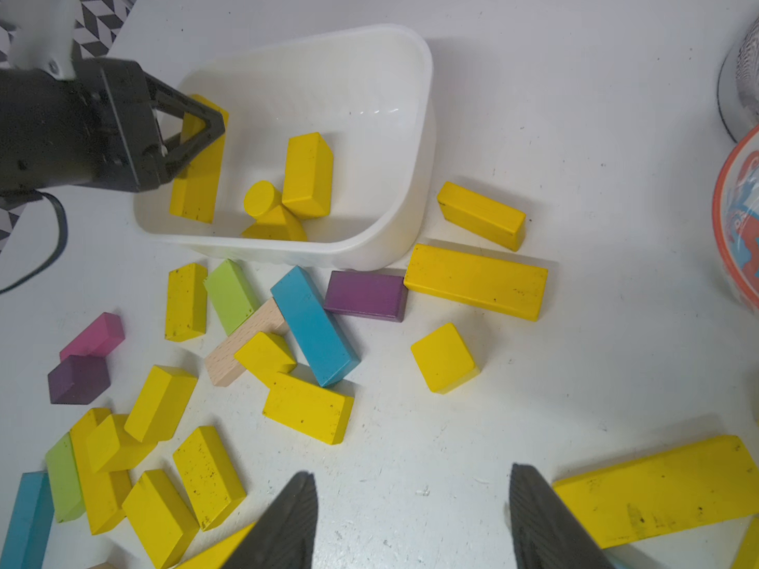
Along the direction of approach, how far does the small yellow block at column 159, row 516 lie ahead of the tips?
9.3 centimetres.
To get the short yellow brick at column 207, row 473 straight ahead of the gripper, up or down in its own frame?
Down.
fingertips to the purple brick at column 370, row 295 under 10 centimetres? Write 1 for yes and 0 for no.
0
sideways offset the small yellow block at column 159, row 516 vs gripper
Left 17.0 centimetres.
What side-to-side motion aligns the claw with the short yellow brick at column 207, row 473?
Left 13.4 centimetres.
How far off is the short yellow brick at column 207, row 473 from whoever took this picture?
25.2 centimetres.
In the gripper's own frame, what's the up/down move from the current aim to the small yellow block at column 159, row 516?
Down 16.6 centimetres.
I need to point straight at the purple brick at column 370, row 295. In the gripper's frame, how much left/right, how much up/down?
Left 1.6 centimetres; down 3.0 centimetres.
